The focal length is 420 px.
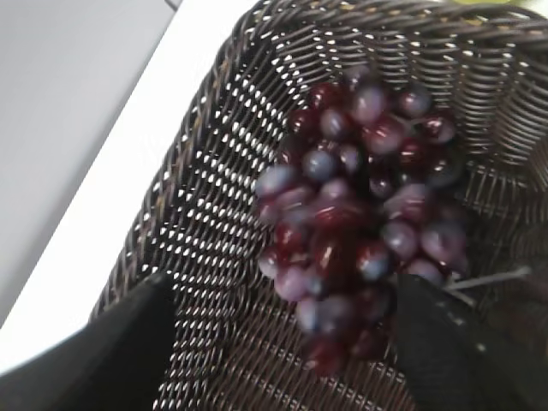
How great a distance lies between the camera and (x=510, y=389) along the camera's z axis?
6.7cm

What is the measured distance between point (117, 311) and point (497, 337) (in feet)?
0.263

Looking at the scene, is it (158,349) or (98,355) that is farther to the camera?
(158,349)

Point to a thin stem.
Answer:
(487, 278)

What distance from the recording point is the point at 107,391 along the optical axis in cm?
7.8

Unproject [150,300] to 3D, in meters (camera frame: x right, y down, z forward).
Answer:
(-0.030, 0.025, 0.100)

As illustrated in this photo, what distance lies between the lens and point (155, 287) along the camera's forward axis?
0.106m

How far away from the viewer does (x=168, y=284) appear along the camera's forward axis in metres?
0.113

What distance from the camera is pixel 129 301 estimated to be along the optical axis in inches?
3.88

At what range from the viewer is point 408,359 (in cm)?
10.8

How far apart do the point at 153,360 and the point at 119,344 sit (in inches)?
0.88

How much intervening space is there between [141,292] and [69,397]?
39 millimetres

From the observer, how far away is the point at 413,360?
10.5cm

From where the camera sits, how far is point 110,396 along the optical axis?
0.080 metres

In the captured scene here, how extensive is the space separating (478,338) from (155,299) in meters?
0.072

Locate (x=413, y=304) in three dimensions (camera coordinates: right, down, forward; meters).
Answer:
(0.034, 0.027, 0.104)
